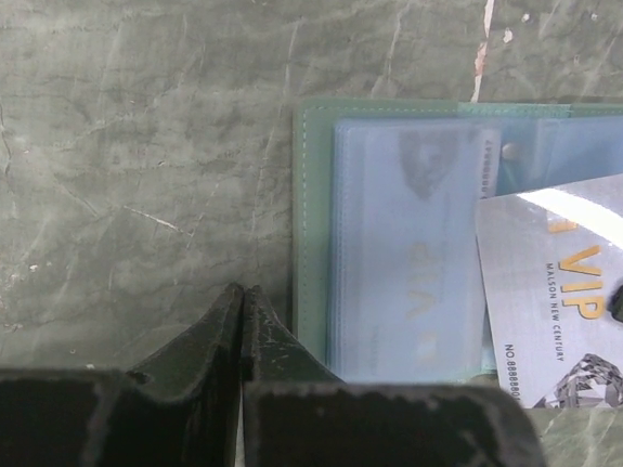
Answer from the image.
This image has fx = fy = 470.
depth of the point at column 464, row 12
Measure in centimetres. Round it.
around 16 cm
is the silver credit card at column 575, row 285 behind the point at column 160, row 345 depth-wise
yes
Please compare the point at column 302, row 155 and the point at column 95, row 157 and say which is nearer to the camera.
the point at column 95, row 157
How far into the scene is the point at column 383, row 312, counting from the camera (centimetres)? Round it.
around 16 cm
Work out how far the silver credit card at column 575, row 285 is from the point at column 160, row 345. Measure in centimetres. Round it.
around 15 cm
